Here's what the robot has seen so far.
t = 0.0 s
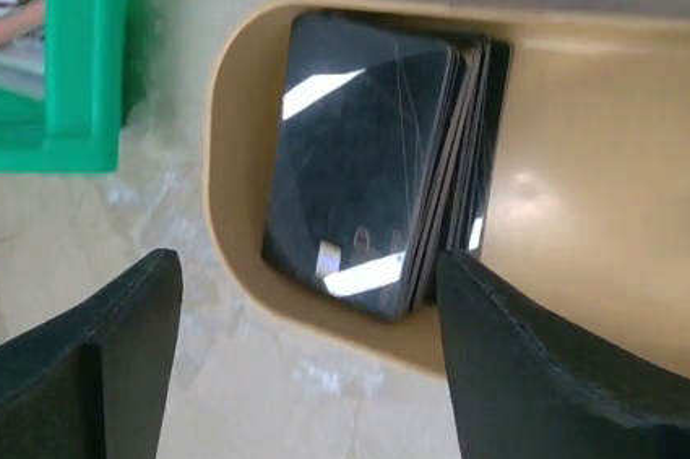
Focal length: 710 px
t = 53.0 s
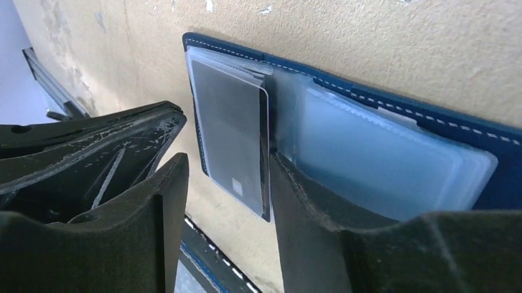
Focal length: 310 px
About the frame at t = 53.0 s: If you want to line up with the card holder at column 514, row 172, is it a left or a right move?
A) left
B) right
B)
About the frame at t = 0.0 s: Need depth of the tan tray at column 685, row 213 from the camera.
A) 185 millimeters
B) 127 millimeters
A)
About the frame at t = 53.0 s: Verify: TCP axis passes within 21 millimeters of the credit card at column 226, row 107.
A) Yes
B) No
A)
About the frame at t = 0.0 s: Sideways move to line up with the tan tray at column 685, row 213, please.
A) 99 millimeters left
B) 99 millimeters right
B)
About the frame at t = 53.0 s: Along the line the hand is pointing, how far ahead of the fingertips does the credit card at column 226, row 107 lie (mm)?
24 millimeters
